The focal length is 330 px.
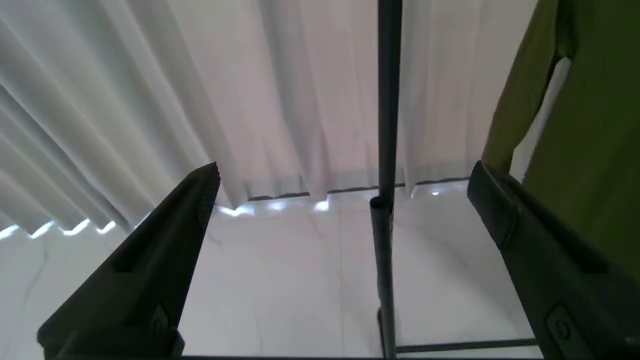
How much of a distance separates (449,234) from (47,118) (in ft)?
5.010

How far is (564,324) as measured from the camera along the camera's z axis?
0.424 ft

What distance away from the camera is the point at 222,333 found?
1114mm

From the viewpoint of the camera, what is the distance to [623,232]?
48.5cm

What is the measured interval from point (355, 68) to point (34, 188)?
1.456 m

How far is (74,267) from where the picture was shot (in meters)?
1.433

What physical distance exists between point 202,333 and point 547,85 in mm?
1191

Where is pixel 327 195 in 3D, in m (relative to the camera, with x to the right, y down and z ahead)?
(0.042, 0.061, 1.481)

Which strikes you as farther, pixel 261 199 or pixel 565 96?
pixel 261 199

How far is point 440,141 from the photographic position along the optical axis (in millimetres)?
1327

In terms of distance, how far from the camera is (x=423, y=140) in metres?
1.331

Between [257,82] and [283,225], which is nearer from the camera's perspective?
[257,82]

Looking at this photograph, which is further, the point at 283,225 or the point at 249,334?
the point at 283,225

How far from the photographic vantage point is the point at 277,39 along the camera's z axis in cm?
103.4

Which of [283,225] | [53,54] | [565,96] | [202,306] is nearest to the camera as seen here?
[565,96]

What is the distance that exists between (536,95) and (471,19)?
0.666 metres

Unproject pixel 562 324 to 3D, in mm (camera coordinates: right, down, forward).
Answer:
(99, 58, 131)

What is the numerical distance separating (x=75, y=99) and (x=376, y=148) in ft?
3.668

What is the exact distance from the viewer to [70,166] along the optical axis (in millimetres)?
1272

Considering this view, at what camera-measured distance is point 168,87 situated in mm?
1102

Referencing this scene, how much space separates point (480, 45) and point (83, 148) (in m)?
1.487

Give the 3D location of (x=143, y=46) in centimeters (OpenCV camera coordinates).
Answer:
(-54.6, -42.4, 100.5)

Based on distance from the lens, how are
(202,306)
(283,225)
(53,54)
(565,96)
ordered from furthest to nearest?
(283,225) > (202,306) > (53,54) > (565,96)
